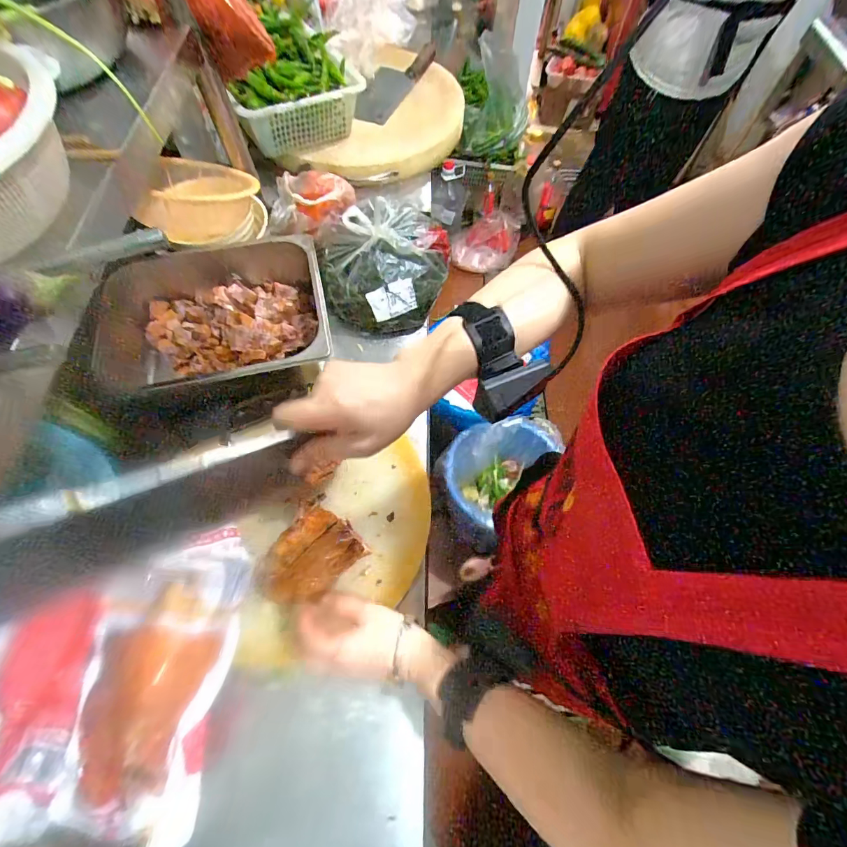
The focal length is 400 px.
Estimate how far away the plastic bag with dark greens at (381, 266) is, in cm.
65.8
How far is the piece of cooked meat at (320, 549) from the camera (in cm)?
46.8
